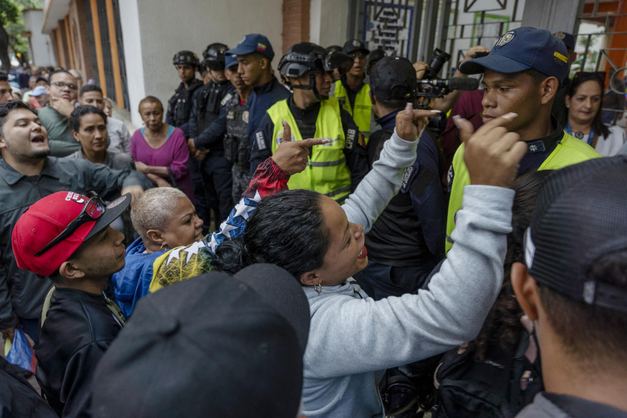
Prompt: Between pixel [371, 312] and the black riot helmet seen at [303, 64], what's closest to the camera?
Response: pixel [371, 312]

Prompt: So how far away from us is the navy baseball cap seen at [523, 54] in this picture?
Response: ~105.6 centimeters

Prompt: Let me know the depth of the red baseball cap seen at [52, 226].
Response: ~101.5 centimeters

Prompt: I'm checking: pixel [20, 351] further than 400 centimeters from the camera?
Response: no

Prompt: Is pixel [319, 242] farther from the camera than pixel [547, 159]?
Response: no

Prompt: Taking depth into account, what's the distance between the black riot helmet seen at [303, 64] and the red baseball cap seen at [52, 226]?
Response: ~106.0 centimeters

